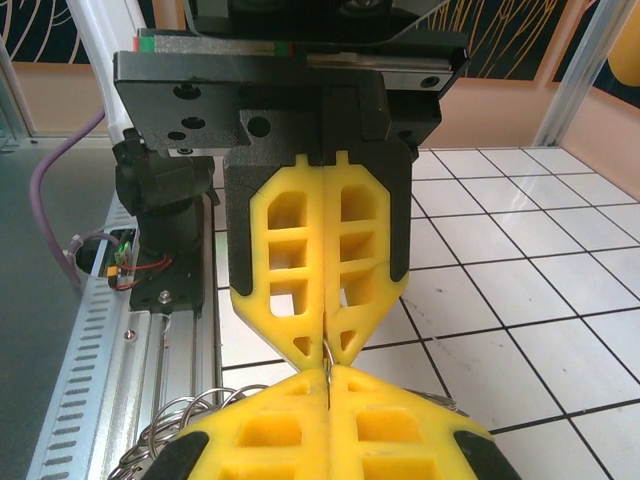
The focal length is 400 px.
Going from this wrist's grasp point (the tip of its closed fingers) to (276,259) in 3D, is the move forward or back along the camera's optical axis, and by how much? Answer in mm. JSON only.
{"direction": "forward", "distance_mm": 22}

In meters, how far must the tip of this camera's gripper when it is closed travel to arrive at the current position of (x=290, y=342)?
0.020

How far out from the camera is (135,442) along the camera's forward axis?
29.8 cm

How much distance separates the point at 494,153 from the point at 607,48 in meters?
0.284

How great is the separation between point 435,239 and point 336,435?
1.629 ft

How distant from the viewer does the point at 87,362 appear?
34.7cm

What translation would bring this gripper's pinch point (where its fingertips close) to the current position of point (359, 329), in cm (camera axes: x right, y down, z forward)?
(0.9, -1.0, 2.1)

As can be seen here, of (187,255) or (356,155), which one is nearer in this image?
(356,155)

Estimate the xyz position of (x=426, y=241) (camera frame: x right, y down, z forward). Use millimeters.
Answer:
(142, -4, 527)

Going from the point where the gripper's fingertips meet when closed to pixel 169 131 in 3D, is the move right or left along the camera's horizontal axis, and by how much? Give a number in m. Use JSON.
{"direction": "left", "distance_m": 0.047}

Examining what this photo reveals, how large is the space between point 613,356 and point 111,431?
1.579 ft

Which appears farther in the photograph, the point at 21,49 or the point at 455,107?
the point at 455,107

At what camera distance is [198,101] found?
106mm

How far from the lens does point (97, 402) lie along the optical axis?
0.320m

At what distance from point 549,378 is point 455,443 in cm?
39.3

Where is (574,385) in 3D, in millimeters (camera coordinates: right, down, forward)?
(246, 136, 378)

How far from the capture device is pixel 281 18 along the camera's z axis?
10.2 cm

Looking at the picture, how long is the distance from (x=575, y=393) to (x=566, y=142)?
2.180 ft

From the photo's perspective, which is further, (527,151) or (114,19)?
(527,151)

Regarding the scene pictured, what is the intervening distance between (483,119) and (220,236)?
611mm

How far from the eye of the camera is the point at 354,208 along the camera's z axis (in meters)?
0.121

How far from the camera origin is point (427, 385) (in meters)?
0.363

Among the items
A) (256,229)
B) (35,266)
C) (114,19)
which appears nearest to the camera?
(256,229)

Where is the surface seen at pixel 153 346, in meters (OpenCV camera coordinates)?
(-0.154, 0.095, 0.365)

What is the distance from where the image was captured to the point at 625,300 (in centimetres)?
47.5

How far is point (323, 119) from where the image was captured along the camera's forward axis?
0.106 meters

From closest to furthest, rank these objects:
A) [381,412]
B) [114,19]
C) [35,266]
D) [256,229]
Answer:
[381,412]
[256,229]
[114,19]
[35,266]
